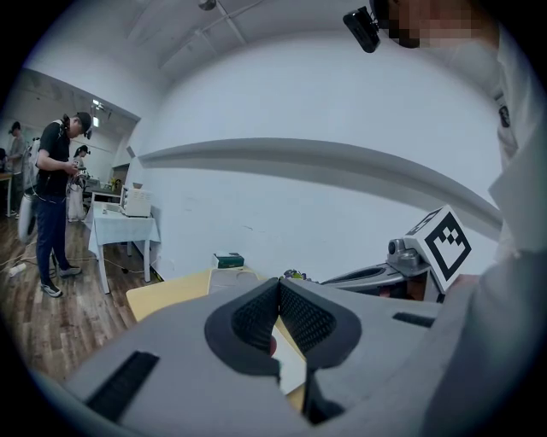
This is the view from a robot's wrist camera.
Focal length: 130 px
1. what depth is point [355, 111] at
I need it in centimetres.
Point [355, 111] sits about 44.0 cm away.
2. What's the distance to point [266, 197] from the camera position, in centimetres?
About 74.8 cm.
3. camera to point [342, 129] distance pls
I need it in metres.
Depth: 0.468 m.
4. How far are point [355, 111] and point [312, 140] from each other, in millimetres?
Around 267 mm, point to point.
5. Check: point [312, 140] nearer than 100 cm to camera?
yes
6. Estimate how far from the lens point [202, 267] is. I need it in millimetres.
About 893 mm.
